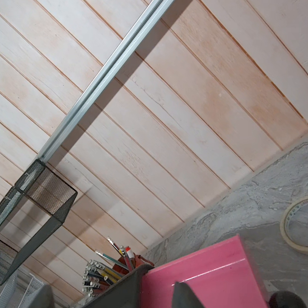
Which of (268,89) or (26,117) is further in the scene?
(26,117)

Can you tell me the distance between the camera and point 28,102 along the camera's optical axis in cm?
58.9

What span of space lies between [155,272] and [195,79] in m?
0.363

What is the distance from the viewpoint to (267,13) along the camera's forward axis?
1.591ft

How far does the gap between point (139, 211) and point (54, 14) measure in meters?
0.498

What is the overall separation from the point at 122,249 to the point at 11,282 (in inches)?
18.73

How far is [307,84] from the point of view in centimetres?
53.4

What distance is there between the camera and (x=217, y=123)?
0.583 meters

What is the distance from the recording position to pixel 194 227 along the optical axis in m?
0.631

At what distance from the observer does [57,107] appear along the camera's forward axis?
59.0 cm

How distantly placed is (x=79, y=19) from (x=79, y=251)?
0.623 metres

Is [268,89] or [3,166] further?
[3,166]

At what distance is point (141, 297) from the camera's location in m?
0.320

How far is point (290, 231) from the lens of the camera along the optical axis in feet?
1.481

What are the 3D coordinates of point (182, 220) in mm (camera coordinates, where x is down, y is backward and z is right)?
(171, -710, 72)

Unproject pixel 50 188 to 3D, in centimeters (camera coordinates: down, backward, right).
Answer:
(8.9, -65.2, -28.2)

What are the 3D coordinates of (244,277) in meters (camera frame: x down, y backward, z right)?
(0.131, -0.306, 0.099)

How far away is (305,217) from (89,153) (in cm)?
46.7

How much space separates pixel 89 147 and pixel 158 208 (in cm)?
24.4

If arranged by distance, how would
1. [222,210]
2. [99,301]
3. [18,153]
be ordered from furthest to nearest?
[18,153] → [222,210] → [99,301]

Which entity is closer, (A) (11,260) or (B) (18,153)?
(B) (18,153)

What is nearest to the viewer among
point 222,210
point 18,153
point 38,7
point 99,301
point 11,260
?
point 99,301

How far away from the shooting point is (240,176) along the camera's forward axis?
0.635 metres
